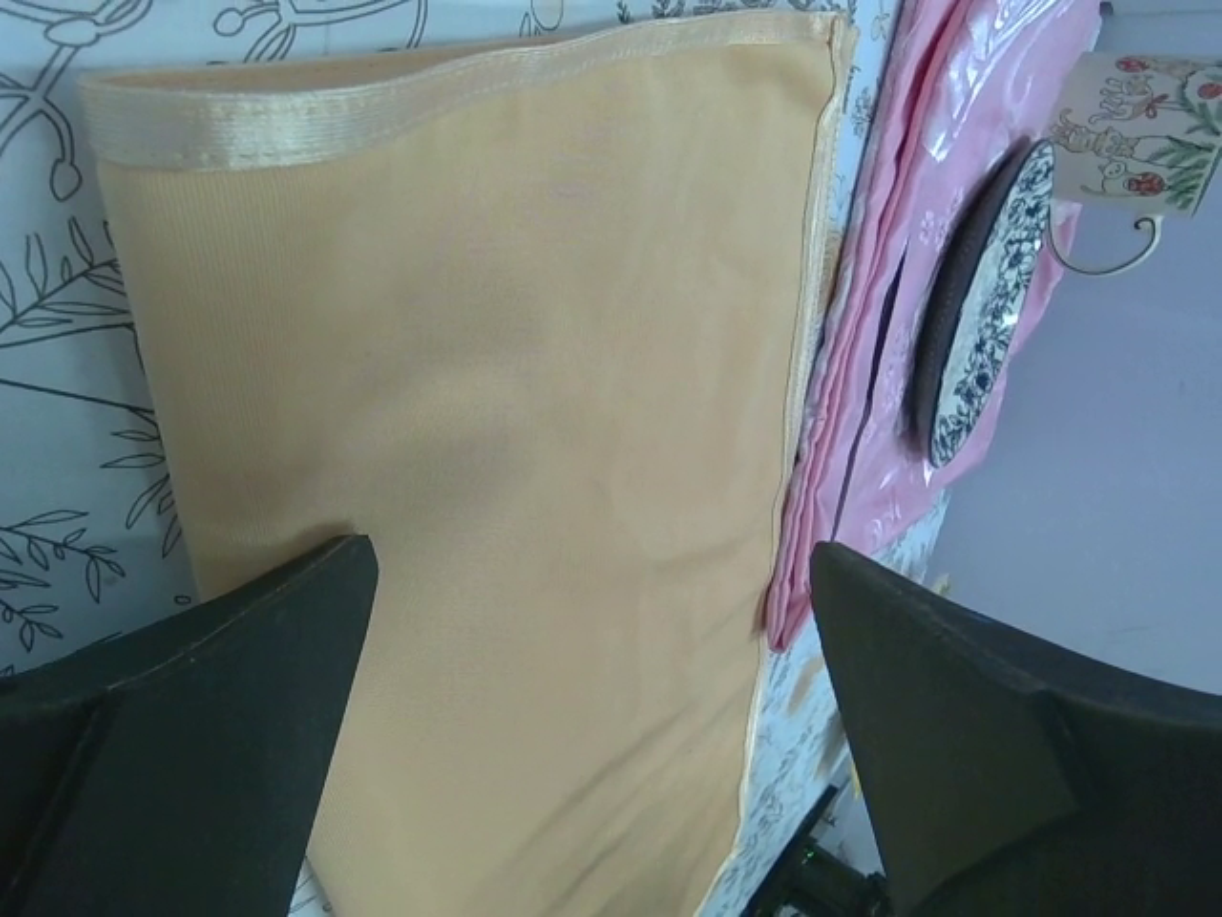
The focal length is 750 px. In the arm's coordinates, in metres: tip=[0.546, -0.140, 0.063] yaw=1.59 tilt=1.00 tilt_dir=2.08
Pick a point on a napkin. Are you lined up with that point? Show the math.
Napkin: at (516, 442)
Going straight down, the gripper lands at: (455, 499)
Offset right in the image ≈ 0.020 m
Offset up in the image ≈ 0.007 m
Image right, in the arm's axes = (cos(yaw), sin(yaw)) = (cos(1.59), sin(1.59)) = (-0.019, 1.000)
Image up, in the arm's axes = (-sin(yaw), cos(yaw)) = (-1.000, -0.019)
Move = offset right * image right + offset up * image up = 0.020 * (-0.019, 1.000) + 0.007 * (-1.000, -0.019) = (-0.007, 0.020) m
New position = tip + move = (0.546, -0.140) + (-0.007, 0.020) = (0.539, -0.120) m
Length of the move = sqrt((-0.007)^2 + 0.020^2) = 0.021 m
Lined up (within 0.02 m)? 0.021 >= 0.02, so no
